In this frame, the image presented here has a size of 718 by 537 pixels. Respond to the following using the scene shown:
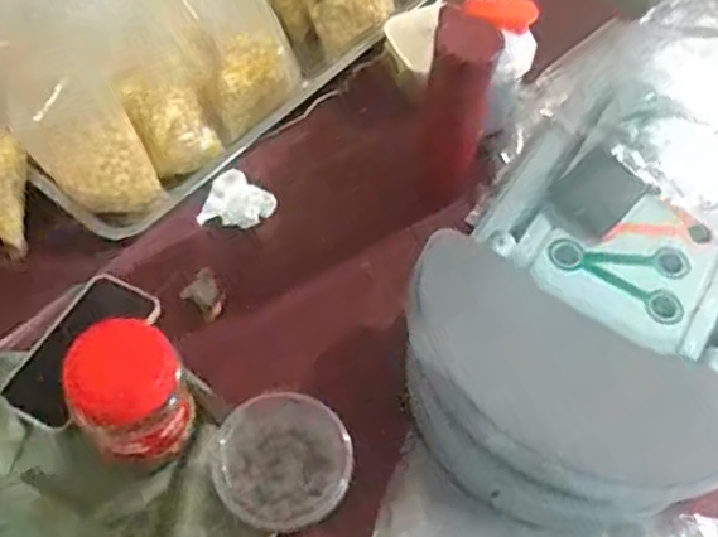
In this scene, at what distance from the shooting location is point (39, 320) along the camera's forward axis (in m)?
0.745

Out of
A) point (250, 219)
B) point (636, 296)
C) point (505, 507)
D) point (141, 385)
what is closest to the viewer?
point (141, 385)

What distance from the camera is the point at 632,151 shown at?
31.88 inches

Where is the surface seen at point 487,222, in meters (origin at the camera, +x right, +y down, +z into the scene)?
(0.132, -0.047, 0.781)

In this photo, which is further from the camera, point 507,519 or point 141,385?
point 507,519

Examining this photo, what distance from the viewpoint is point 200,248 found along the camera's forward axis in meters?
0.853

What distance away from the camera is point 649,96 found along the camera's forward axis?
0.864 metres

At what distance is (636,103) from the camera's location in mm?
862

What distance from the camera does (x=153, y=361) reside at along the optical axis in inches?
23.56

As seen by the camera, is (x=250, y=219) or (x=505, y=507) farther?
(x=250, y=219)

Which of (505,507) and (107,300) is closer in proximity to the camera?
(505,507)

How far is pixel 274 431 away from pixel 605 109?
0.517 meters

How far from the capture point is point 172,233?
0.829 m

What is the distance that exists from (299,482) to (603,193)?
0.427 meters

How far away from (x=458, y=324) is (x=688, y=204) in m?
0.298

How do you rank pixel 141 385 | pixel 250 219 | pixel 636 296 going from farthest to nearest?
pixel 250 219 → pixel 636 296 → pixel 141 385

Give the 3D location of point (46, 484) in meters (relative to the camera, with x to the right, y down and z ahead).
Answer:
(-0.277, 0.192, 0.683)

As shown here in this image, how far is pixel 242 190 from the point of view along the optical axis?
2.772 ft

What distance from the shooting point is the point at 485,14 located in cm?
73.1

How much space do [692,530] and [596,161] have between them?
37.4cm

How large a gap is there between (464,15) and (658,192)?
276 millimetres

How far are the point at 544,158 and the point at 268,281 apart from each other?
1.123 ft

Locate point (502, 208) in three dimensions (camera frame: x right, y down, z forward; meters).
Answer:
(0.149, -0.062, 0.788)
